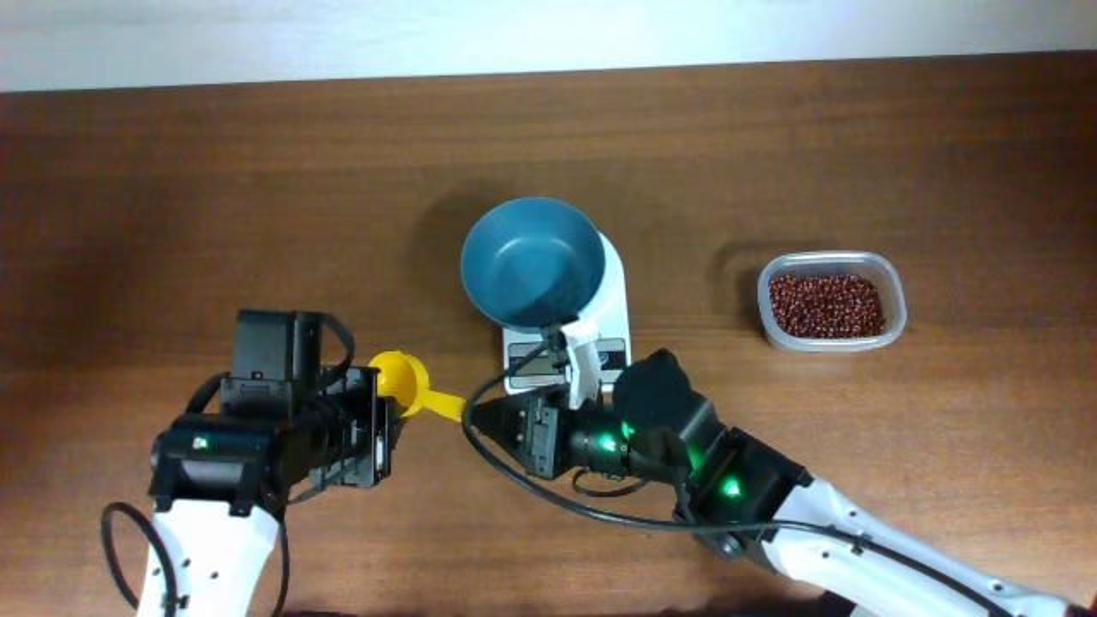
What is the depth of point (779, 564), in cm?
54.9
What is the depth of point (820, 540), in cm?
51.9
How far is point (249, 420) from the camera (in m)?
0.501
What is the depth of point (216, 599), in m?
0.447
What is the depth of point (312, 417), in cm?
59.1
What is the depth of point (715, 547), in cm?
56.5
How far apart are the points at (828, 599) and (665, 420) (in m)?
0.307
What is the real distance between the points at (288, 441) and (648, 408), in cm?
24.1
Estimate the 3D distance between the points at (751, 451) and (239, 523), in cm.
35.6
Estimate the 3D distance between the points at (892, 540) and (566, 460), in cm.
25.1
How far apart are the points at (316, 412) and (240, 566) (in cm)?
15.3
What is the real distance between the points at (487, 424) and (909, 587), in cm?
34.8
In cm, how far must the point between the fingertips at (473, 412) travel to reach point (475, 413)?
1.1
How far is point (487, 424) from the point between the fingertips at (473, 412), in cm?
2.4
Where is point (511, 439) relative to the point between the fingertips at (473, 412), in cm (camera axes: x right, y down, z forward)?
3.5, 2.0, -2.6
